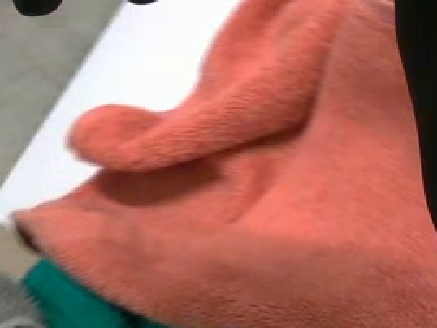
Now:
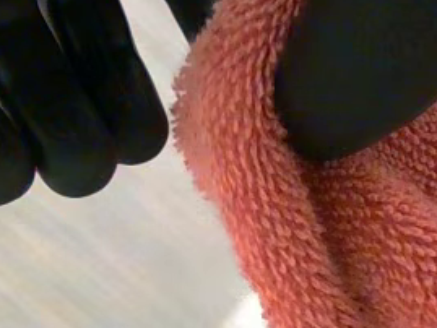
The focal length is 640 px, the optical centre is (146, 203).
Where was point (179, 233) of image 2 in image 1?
out of view
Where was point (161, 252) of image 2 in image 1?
out of view
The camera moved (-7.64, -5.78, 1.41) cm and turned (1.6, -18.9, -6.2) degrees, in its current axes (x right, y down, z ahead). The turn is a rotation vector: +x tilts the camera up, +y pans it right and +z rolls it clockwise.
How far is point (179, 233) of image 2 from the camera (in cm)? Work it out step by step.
In image 1: out of view, so can't triangulate
Depth by eye ≈ 59.3 cm
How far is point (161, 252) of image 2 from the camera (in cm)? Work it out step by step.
In image 1: out of view, so can't triangulate
Depth by eye ≈ 59.2 cm
